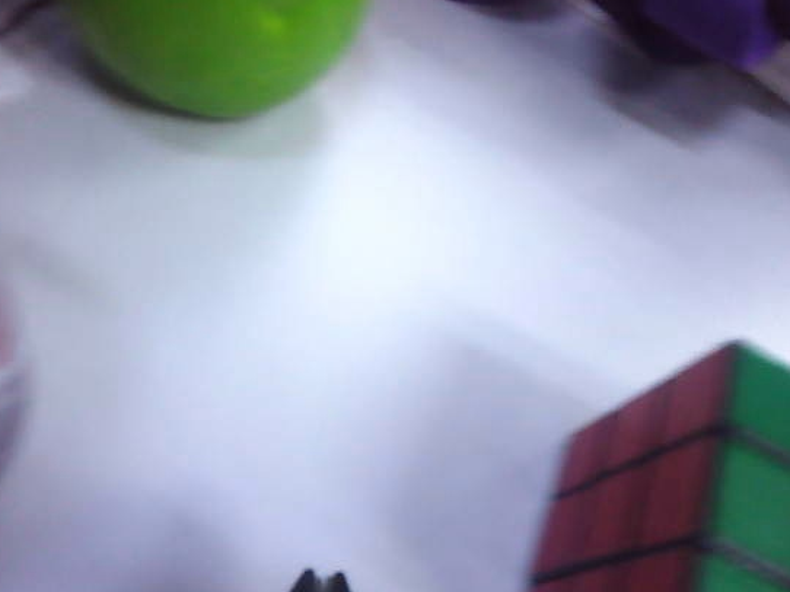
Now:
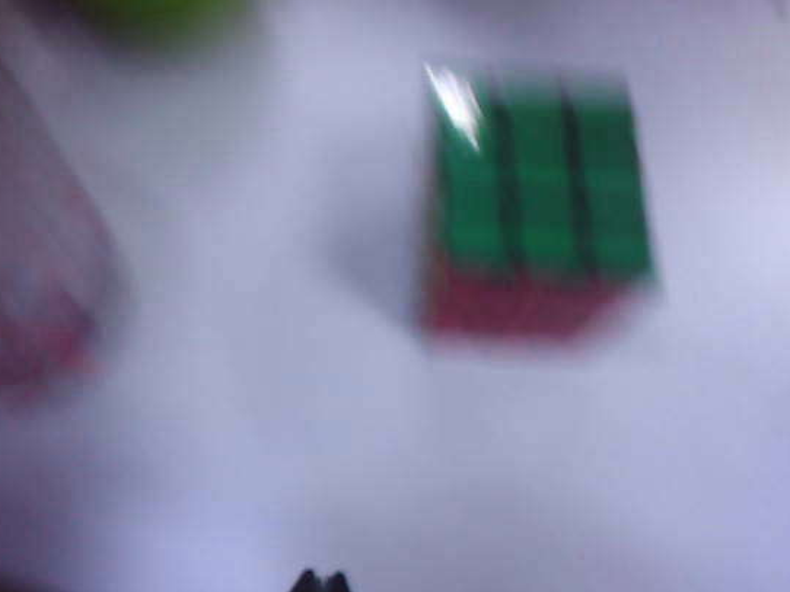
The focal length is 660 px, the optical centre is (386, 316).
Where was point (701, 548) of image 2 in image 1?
out of view
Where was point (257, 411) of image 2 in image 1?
out of view
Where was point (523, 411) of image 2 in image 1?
out of view
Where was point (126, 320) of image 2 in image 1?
[7, 484]
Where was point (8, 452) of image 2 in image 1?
out of view
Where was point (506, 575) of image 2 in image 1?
out of view
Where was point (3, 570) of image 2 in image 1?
out of view
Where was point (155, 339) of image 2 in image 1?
[49, 528]
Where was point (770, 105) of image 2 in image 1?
out of view
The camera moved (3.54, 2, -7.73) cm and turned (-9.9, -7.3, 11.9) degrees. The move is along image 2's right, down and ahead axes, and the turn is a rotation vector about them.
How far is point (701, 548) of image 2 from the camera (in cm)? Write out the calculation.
In image 1: out of view, so can't triangulate
Depth ≈ 20.2 cm
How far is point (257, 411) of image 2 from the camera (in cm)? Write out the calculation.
In image 1: out of view, so can't triangulate
Depth ≈ 20.7 cm
